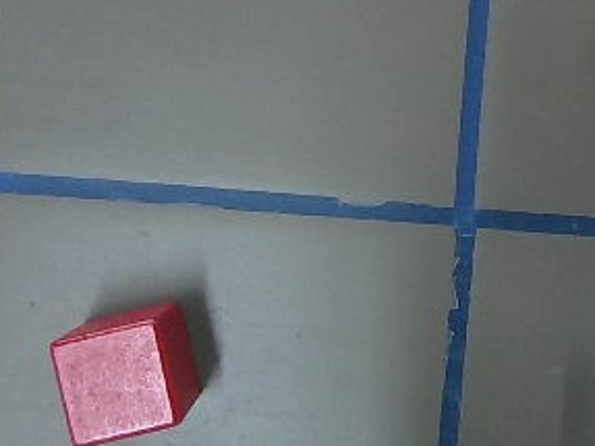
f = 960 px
The red block near 125,370 has a width of 0.063 metres.
The camera sees the red block near 125,370 at a depth of 0.427 metres.
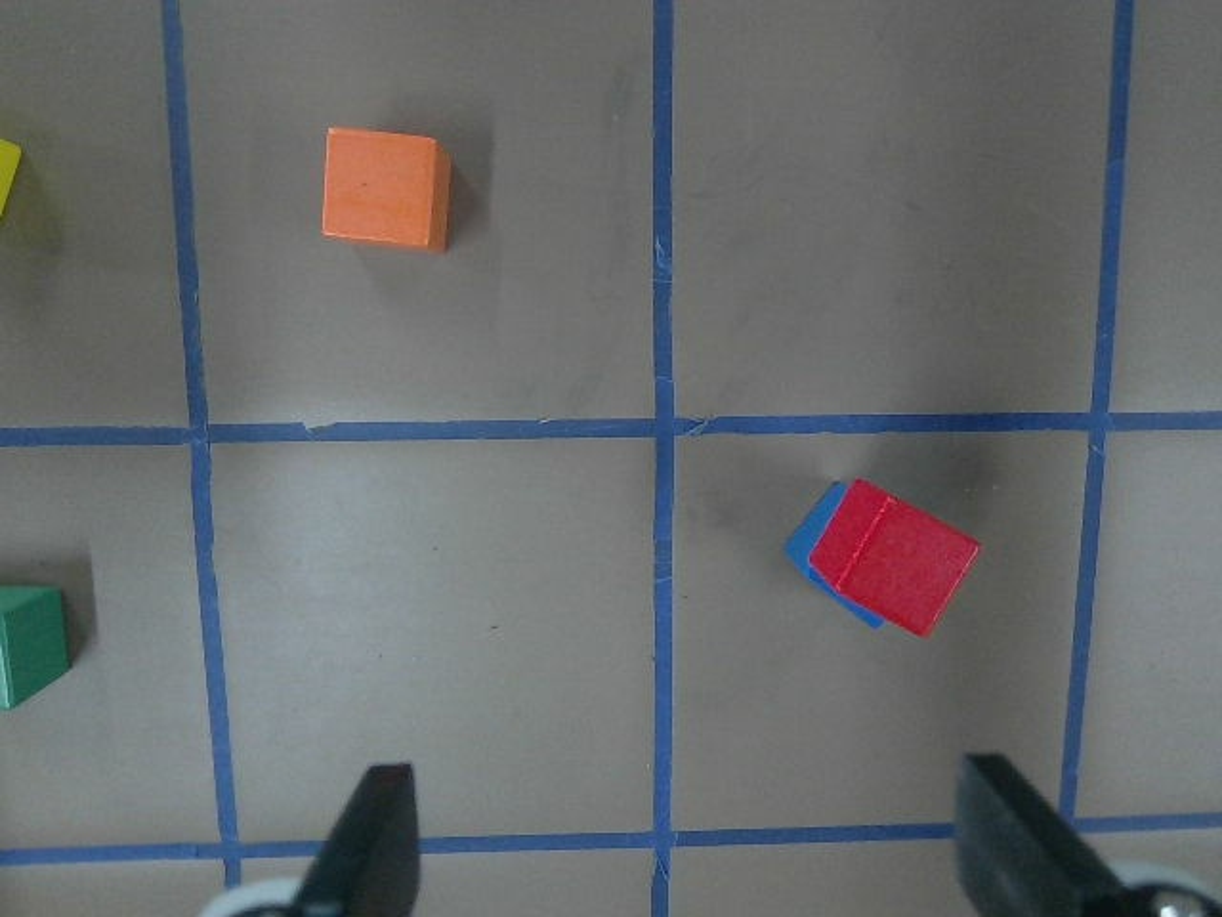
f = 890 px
The camera sees the red block near 892,558 at a depth of 0.396 metres.
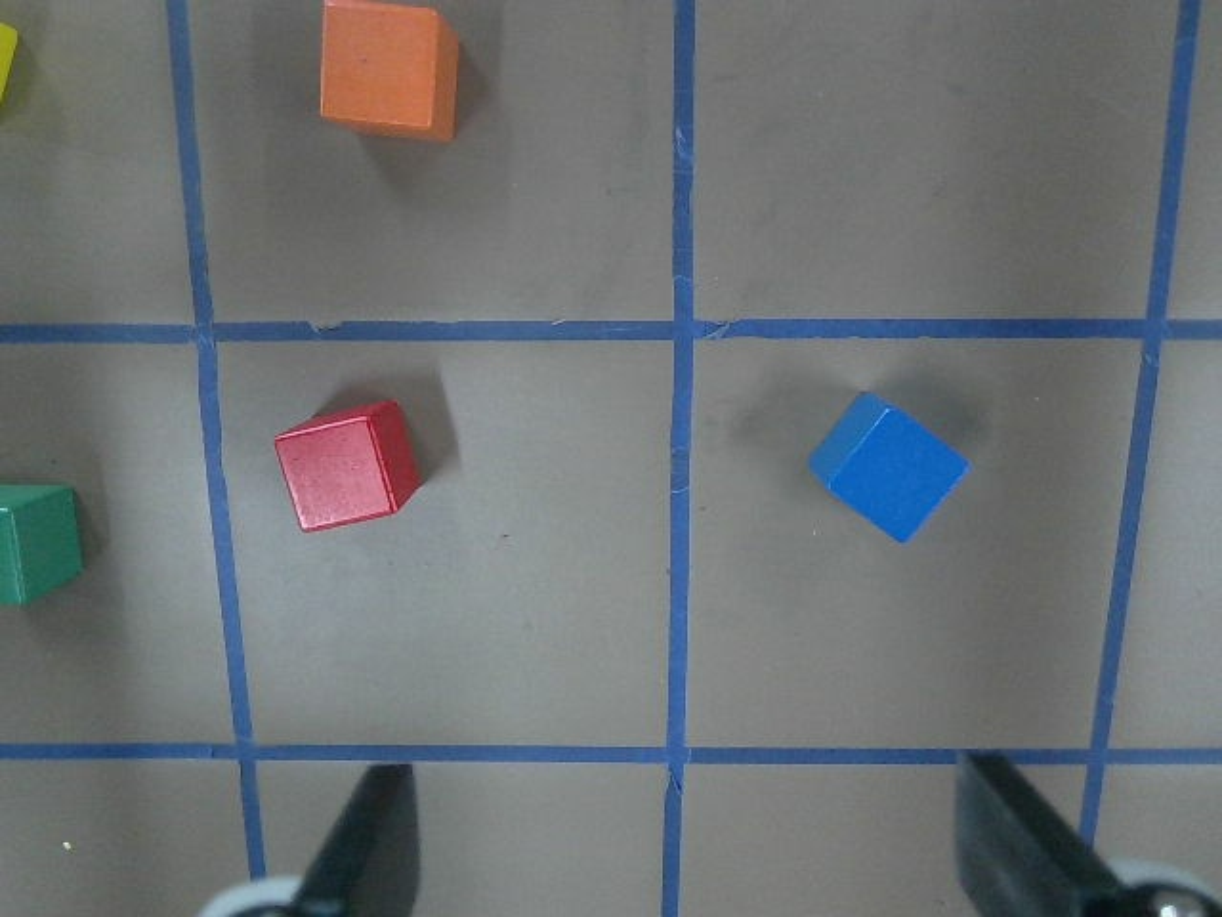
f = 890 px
The camera sees the red block near 346,463 at a depth of 0.419 metres.
